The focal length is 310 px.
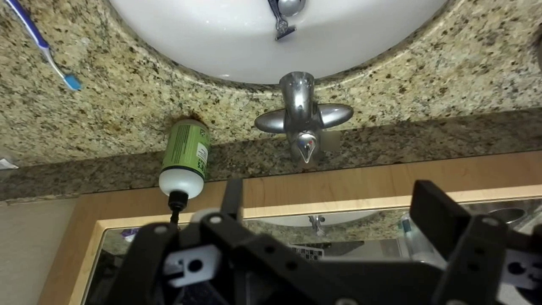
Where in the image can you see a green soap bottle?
(186, 148)

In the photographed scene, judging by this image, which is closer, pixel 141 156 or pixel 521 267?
pixel 521 267

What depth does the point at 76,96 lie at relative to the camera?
475mm

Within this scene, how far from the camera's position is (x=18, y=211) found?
0.584 m

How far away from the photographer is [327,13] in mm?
446

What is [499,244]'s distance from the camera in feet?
0.317

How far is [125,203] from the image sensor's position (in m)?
0.531

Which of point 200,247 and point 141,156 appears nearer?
point 200,247

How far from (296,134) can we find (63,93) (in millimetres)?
356

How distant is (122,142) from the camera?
1.854 feet

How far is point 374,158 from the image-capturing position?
483 millimetres

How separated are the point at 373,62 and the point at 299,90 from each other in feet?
0.451

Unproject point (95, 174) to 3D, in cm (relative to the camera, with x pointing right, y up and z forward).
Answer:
(-33.0, -3.8, 58.2)

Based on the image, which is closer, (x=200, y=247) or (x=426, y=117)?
(x=200, y=247)

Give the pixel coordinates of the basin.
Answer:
[203, 38]

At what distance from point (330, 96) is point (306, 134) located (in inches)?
3.58

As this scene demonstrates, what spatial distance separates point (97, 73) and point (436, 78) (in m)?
0.480

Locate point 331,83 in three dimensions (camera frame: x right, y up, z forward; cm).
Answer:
(8.6, 10.2, 44.6)

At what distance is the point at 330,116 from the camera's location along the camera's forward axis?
1.560ft
